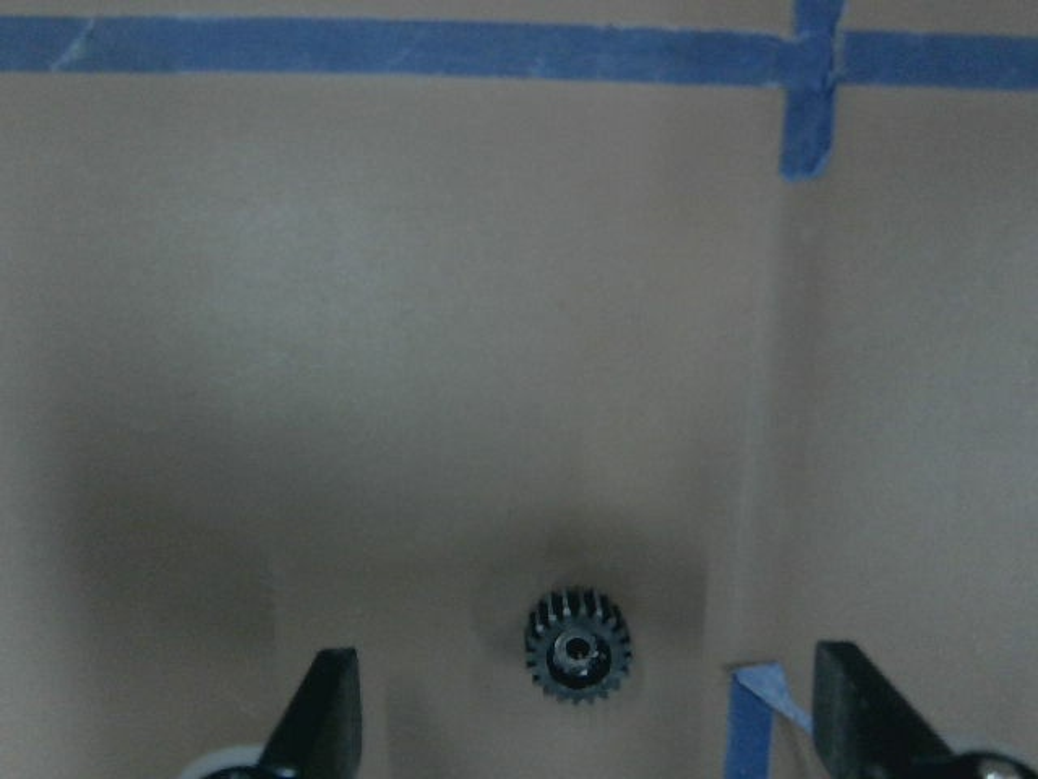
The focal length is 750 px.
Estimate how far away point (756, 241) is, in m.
0.148
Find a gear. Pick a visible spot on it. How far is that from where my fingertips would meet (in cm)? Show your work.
Where the fingertips would meet: pixel (581, 662), depth ≈ 16.0 cm
Gear: pixel (578, 640), depth ≈ 15.4 cm
Forward = object depth − fingertip depth = 15.4 − 16.0 = -0.6 cm
Right of the fingertips ≈ -0.1 cm
Down from the fingertips ≈ -0.7 cm
Total distance = √(forward² + right² + down²) = √((-0.6)² + (-0.1)² + (-0.7)²) = 0.9 cm
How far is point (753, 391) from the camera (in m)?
0.153
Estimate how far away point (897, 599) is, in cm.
16.1
